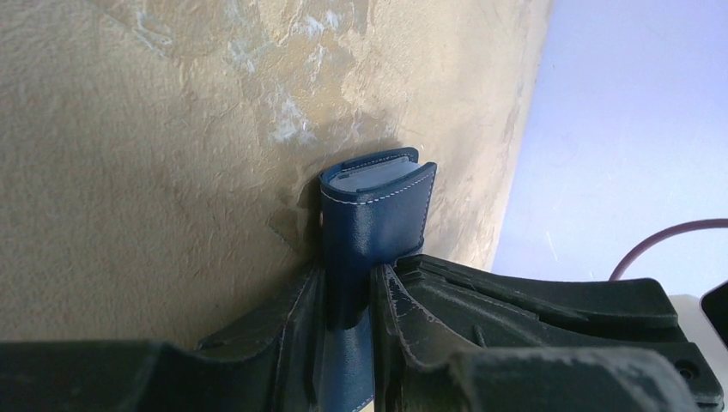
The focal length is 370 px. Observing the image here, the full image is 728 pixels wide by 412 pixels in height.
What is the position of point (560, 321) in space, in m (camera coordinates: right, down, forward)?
(0.078, 0.046, 0.150)

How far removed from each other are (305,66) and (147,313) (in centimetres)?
8.3

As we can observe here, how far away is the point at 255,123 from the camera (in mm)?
106

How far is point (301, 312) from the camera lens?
0.301ft

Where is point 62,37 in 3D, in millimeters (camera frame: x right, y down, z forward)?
(-53, -29, 63)

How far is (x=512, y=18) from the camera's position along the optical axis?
1.112ft

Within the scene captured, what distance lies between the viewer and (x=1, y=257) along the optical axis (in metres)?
0.064

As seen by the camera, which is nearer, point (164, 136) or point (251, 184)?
point (164, 136)

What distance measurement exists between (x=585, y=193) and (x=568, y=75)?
0.200 m

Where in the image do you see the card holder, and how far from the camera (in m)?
[379,215], 0.133 m

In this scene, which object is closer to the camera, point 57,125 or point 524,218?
point 57,125

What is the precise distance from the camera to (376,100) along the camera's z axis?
162mm

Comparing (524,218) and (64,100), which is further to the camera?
(524,218)

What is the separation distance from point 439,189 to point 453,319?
0.163 meters

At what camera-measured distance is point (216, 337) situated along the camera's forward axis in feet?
0.241

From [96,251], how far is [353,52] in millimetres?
104

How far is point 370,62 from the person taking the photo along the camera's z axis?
14.9cm

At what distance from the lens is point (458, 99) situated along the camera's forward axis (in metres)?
0.263
